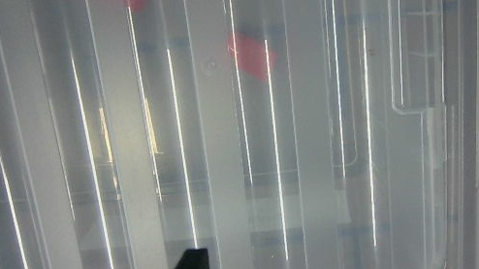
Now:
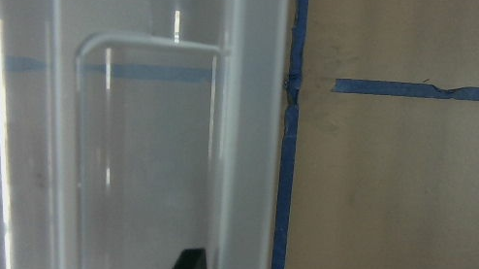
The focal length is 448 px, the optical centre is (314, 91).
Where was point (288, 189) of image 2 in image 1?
out of view
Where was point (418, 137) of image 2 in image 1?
out of view
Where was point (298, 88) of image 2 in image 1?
out of view
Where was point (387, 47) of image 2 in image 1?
out of view
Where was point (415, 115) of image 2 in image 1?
out of view
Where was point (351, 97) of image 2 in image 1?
out of view
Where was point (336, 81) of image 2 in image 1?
out of view
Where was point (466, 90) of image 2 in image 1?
out of view
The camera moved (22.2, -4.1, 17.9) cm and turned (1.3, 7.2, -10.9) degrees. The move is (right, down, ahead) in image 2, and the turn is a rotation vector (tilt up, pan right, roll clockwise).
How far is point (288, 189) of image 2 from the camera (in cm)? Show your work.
Same point in image 1: out of view, so can't triangulate
Depth by eye ~ 32.9 cm
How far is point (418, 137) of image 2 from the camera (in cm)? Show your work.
Same point in image 1: out of view, so can't triangulate
Depth by eye ~ 33.2 cm
